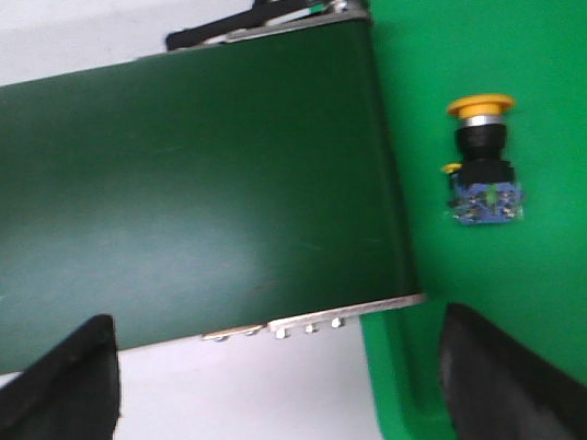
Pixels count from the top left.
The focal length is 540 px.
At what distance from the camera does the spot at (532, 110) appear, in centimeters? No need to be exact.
35 cm
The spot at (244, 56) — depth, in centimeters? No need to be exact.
29 cm
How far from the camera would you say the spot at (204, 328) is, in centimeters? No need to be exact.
27 cm
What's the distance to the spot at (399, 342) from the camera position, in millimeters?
326 mm
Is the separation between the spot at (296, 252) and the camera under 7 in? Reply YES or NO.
NO
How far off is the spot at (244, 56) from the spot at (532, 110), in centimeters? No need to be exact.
19 cm
